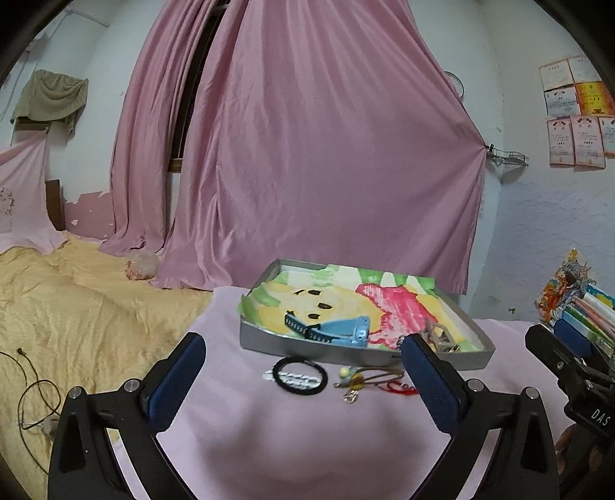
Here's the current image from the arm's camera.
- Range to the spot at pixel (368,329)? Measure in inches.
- 9.8 inches
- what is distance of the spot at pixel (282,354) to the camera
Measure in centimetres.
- 24.8 centimetres
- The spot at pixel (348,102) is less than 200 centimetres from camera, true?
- yes
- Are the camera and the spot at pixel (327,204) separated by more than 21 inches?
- yes
